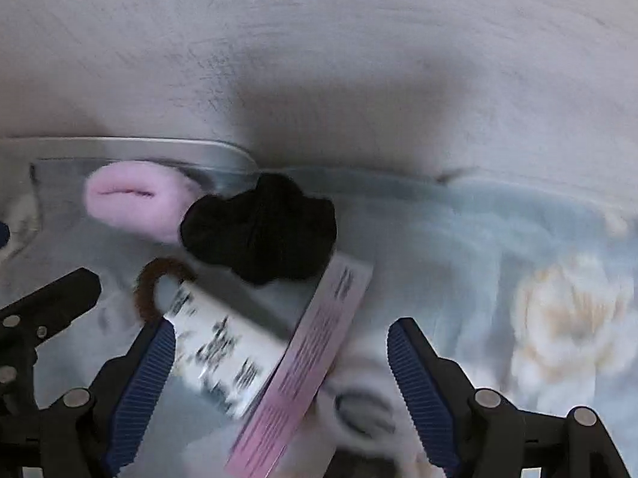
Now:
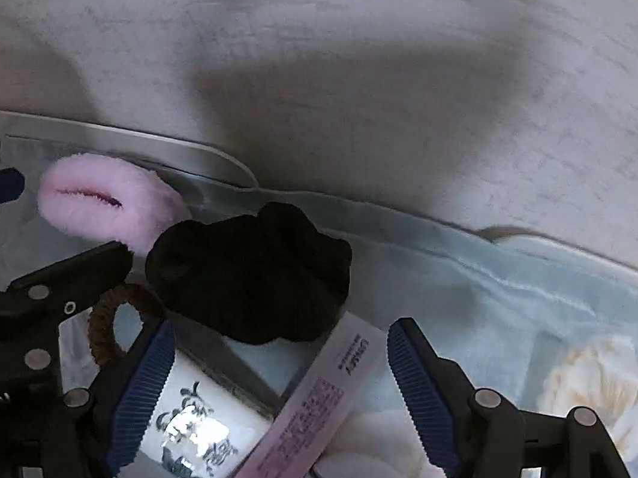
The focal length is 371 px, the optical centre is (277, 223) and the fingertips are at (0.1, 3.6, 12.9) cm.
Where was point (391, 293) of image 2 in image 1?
[370, 233]
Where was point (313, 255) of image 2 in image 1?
[305, 214]
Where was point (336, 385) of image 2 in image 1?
[333, 311]
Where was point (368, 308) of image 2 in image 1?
[353, 247]
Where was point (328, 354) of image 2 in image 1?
[325, 287]
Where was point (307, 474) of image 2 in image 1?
[319, 388]
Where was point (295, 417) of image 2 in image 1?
[304, 341]
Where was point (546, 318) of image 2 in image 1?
[507, 242]
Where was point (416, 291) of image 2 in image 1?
[391, 230]
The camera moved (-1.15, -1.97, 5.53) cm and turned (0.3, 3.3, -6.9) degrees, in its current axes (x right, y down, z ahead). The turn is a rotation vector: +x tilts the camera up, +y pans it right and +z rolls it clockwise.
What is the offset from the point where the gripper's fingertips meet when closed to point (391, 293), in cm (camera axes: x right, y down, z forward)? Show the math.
Match in image 1: (370, 233)
Lens distortion: too large to triangulate
Estimated depth ≈ 16.8 cm
Right of the camera ≈ 5.4 cm
Down from the camera ≈ 3.3 cm
Offset = (right, down, depth) - fingertips = (5.4, 3.3, 16.8) - (0.1, 3.6, 12.9) = (5.3, -0.3, 3.9) cm
Between the fingers? no
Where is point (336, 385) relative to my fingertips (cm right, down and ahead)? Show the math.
Match in image 1: (333, 311)
Lens distortion: too large to triangulate
Estimated depth ≈ 15.9 cm
Right of the camera ≈ 2.7 cm
Down from the camera ≈ 7.5 cm
Offset = (right, down, depth) - fingertips = (2.7, 7.5, 15.9) - (0.1, 3.6, 12.9) = (2.6, 3.9, 3.0) cm
Between the fingers? no
